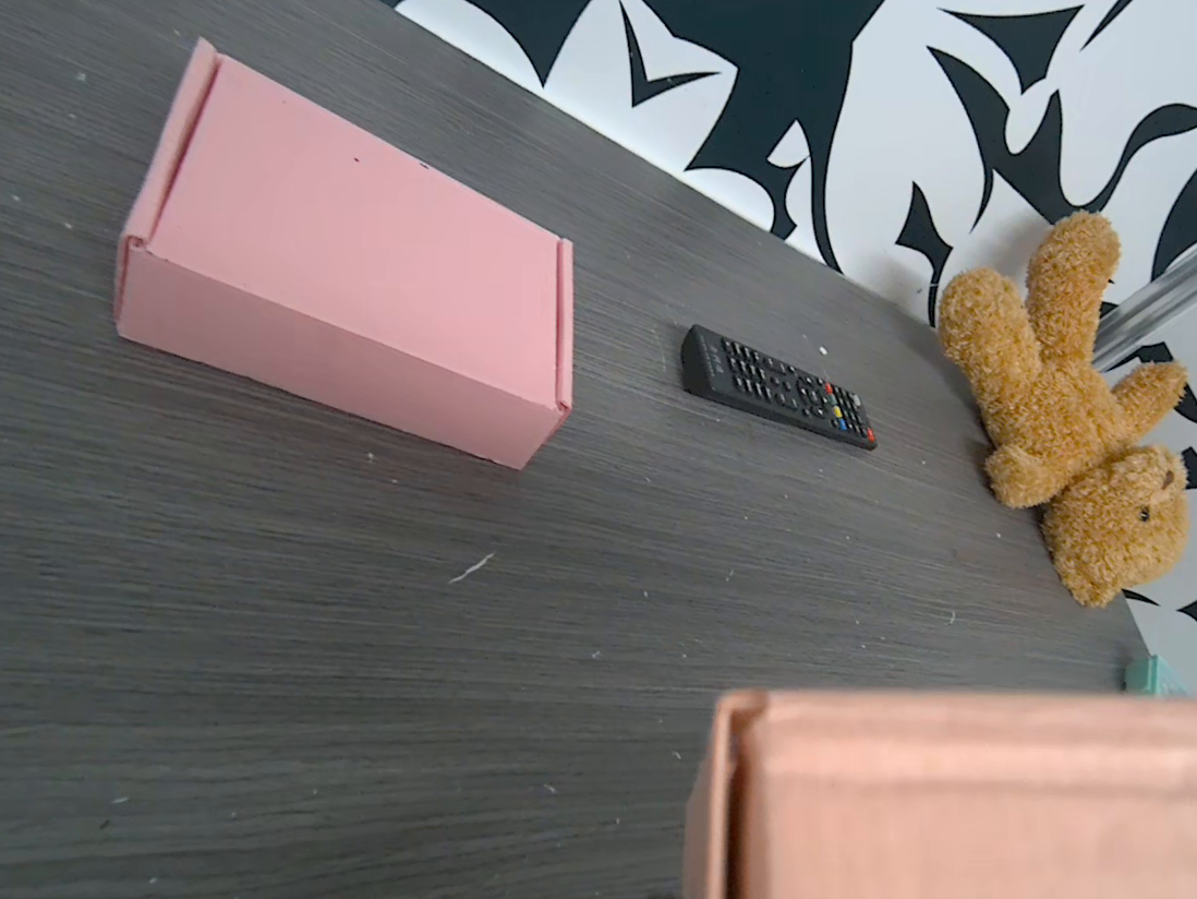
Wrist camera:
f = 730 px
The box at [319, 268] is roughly 109 mm across.
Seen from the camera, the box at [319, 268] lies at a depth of 261 mm.
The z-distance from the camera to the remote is 432 mm.
